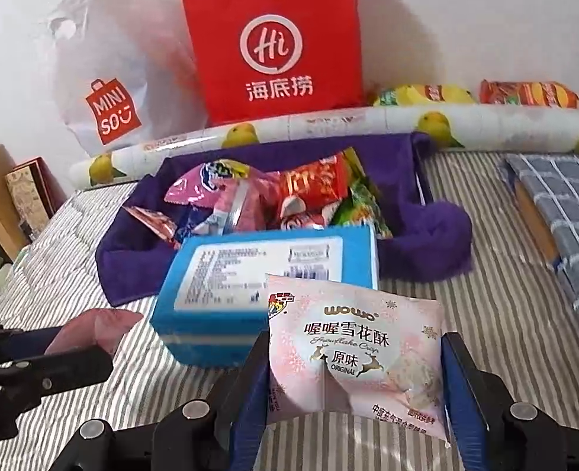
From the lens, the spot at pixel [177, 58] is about 50.1 centimeters away.
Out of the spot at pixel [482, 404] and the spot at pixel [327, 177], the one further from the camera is the spot at pixel [327, 177].
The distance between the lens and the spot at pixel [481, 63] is 48.9 centimeters.
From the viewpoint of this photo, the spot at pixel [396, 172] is 40.2 centimeters away.
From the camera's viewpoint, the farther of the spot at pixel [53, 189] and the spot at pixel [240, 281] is the spot at pixel [53, 189].
